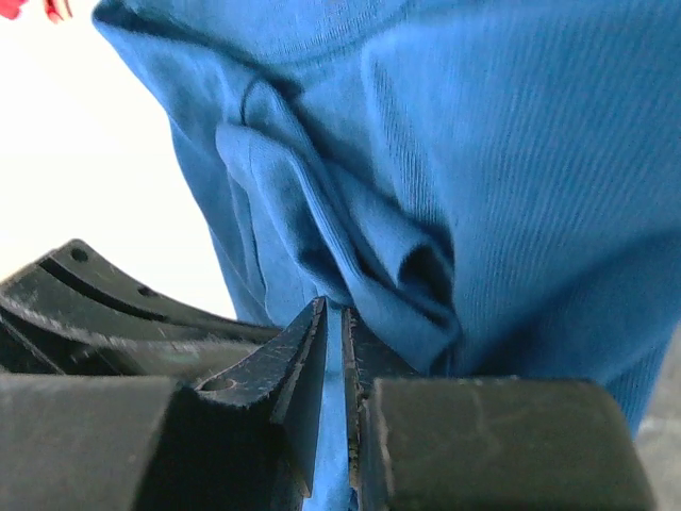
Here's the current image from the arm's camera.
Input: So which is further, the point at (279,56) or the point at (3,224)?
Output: Looks like the point at (3,224).
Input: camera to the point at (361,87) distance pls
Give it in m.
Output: Estimated at 0.126 m.
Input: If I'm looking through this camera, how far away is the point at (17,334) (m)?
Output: Looks like 0.157 m.
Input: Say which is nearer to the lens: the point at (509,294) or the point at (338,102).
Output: That would be the point at (509,294).
